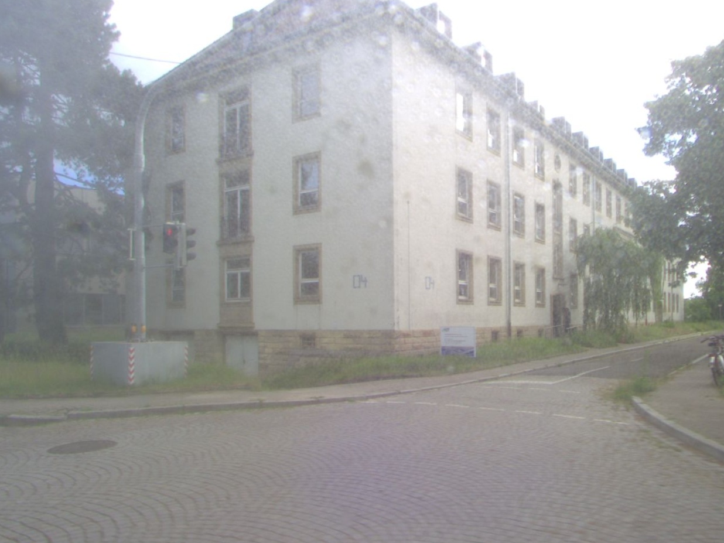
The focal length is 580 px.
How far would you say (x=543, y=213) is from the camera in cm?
3228

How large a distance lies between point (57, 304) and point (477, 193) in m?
17.6

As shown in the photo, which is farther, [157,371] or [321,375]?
[321,375]

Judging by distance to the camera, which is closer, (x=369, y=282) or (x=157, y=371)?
(x=157, y=371)

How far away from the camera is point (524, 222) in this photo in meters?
29.9

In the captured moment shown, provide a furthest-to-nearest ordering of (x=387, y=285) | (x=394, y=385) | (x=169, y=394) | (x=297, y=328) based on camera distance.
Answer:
(x=297, y=328), (x=387, y=285), (x=394, y=385), (x=169, y=394)

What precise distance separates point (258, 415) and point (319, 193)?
13854mm

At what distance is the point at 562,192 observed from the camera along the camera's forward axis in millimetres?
34755

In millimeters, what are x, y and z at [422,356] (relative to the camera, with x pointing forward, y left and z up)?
(18886, -2014, -2713)

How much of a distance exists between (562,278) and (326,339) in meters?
18.0

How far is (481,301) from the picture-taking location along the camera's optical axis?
25621 millimetres

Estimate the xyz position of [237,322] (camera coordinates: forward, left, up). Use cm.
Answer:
(2557, 530, -214)

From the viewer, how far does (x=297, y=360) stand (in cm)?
2322

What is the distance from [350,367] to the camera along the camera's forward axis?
18.3m

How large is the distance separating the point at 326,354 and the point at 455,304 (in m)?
5.73

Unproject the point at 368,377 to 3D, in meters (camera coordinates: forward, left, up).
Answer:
(16.68, -0.19, -2.97)

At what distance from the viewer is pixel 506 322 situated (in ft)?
90.9

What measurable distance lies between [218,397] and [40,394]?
3.59 metres

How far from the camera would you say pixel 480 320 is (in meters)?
25.6

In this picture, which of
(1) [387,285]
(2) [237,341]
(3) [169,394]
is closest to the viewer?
(3) [169,394]

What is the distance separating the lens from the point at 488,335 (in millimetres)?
26060

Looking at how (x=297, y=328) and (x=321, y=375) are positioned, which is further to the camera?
(x=297, y=328)

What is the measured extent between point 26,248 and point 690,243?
82.3ft
